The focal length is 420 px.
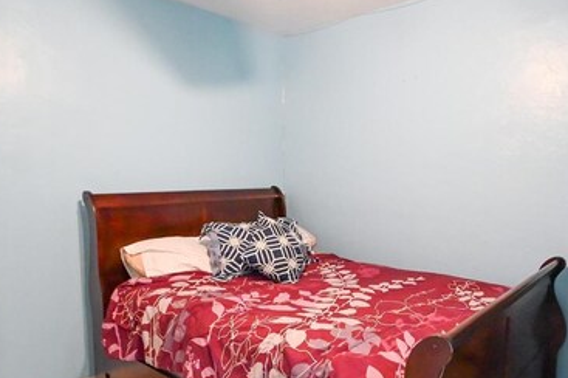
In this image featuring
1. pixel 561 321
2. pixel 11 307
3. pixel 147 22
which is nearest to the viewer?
pixel 561 321

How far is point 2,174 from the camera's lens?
7.77ft

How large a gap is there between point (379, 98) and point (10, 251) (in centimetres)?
229

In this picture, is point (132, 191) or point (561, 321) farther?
point (132, 191)

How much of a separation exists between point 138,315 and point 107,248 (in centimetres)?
51

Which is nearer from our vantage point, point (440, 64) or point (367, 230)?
point (440, 64)

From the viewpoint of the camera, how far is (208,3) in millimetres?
2958

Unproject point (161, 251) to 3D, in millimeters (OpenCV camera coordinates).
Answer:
(-647, 348, 2454)

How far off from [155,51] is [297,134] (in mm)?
1174

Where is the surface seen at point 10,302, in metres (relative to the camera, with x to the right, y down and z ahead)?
(-1.37, 0.59, 2.40)

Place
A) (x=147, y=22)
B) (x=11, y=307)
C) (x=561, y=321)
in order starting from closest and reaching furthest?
(x=561, y=321) < (x=11, y=307) < (x=147, y=22)

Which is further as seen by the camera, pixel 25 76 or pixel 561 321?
pixel 25 76

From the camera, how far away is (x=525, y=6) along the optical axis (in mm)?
2149

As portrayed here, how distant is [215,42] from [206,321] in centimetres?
208

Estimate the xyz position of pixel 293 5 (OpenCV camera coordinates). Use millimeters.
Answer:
(83, -1209, 2864)

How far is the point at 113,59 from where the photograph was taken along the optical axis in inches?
107

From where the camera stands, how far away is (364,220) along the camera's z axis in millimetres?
2997

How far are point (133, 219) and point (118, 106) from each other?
2.24 feet

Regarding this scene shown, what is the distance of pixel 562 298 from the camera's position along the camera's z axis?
203 cm

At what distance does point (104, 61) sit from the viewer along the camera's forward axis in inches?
105

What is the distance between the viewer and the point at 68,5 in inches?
101

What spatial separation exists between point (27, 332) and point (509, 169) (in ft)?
9.02

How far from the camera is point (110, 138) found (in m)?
2.71
